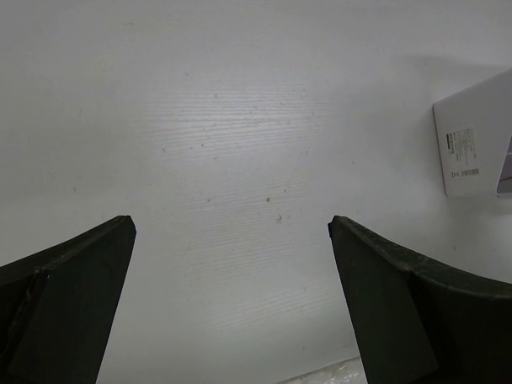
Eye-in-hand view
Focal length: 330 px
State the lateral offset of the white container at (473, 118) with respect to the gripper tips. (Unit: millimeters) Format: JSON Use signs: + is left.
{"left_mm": -301}
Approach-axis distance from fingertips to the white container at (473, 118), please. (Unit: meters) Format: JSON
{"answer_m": 0.250}
